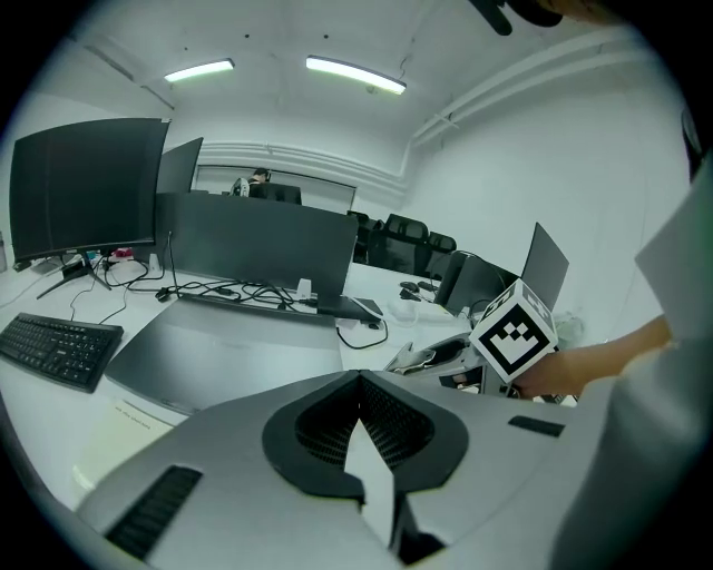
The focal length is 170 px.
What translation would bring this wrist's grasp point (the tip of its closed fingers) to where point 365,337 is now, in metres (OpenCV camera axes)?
(0.016, 0.064, 0.268)

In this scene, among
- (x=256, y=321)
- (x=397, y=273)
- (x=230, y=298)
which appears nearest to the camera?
(x=256, y=321)

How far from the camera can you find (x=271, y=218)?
0.39 m

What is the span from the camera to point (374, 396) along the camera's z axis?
8.6 centimetres

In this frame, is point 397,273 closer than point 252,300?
No

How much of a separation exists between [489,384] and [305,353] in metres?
0.25

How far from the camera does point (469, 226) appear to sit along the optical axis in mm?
1616

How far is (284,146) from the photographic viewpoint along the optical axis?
2.10 m

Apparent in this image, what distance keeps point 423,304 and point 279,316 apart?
481 mm

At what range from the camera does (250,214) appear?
1.211 ft

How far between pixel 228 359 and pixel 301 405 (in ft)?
0.70

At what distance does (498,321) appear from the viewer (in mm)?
127

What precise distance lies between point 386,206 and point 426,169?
1041mm

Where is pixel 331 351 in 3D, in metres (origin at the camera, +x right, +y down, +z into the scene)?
(-0.041, 0.111, 0.277)

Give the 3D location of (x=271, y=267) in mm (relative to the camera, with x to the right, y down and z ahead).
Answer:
(-234, -54, 435)

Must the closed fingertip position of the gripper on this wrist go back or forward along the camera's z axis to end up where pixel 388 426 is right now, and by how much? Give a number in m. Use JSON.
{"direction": "back", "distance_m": 0.036}

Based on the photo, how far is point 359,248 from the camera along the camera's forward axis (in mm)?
2119

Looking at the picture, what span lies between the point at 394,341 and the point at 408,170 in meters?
3.43

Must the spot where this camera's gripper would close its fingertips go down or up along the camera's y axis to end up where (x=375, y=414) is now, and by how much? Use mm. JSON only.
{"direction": "down", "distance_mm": 22}

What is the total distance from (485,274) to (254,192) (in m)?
1.35

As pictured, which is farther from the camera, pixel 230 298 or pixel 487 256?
pixel 487 256

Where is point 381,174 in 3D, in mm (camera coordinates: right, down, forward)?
(451, -1960, 2559)

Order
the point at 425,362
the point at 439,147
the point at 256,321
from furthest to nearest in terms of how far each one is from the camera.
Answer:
the point at 439,147, the point at 256,321, the point at 425,362

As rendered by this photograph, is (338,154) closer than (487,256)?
No

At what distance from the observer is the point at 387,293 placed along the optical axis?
0.70 meters

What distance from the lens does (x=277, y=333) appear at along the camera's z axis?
280mm

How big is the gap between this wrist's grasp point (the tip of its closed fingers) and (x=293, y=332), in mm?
224
